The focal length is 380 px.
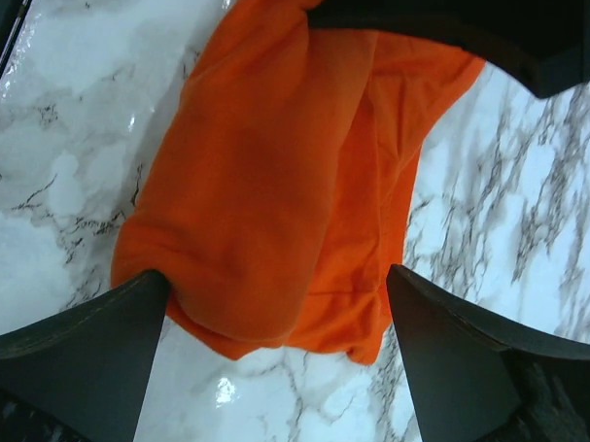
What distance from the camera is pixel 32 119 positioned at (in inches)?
6.13

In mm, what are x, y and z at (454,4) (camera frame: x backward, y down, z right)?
(-136, -78, 57)

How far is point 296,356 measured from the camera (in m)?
0.23

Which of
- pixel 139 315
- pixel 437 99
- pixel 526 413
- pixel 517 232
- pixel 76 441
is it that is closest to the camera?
pixel 526 413

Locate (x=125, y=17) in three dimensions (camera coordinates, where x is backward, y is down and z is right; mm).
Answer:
(-168, -91, -75)

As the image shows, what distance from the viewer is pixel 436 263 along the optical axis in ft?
0.93

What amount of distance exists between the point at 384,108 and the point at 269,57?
0.09 metres

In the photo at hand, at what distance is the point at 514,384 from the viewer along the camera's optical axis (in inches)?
2.52

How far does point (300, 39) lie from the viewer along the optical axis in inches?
6.75

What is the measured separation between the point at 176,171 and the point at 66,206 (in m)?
0.06

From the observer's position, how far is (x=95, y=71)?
165 mm

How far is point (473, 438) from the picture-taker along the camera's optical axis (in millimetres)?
79

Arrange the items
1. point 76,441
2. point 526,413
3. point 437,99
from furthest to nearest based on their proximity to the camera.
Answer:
1. point 437,99
2. point 76,441
3. point 526,413

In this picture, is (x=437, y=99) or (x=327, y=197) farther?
(x=437, y=99)

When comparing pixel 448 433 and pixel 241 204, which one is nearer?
pixel 448 433

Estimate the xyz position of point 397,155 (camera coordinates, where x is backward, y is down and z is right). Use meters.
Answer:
(-0.230, -0.039, 0.061)

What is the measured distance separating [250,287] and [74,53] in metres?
0.12

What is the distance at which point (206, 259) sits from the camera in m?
0.14

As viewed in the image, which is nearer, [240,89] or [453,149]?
[240,89]

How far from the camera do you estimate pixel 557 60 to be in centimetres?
11.5

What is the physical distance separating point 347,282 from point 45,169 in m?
0.16

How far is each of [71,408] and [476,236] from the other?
0.29 m

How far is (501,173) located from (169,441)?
0.30m
